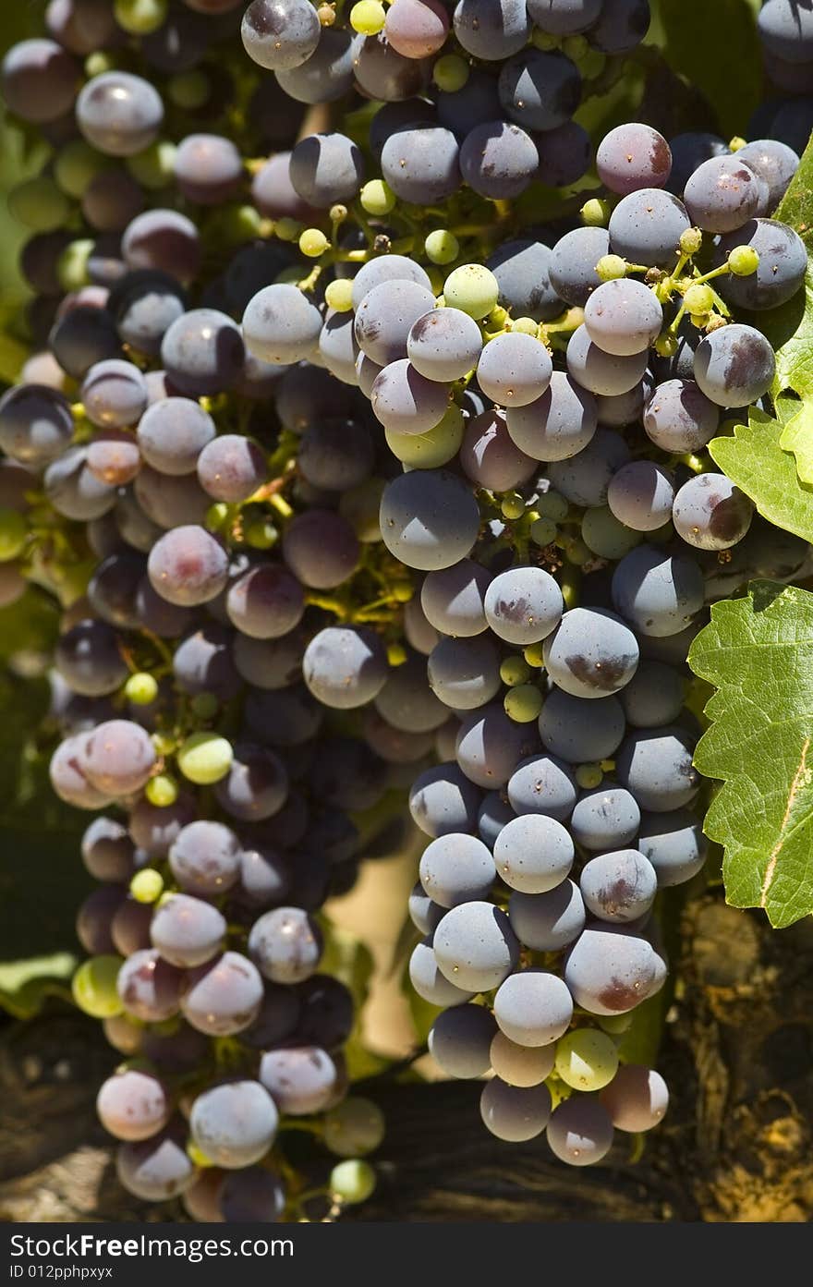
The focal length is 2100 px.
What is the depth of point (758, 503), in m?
0.299
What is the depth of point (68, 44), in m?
0.396
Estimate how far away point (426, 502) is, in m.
0.310
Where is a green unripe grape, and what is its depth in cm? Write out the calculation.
Location: (430, 442)
Endpoints: (395, 455), (463, 428)
Size in the image = sqrt((463 - 395)^2 + (455 - 428)^2) = 73 px
Physical size: about 1.1 cm
Depth = focal length * physical size / size in the image = 2100 * 1.1 / 73 = 31.6 cm
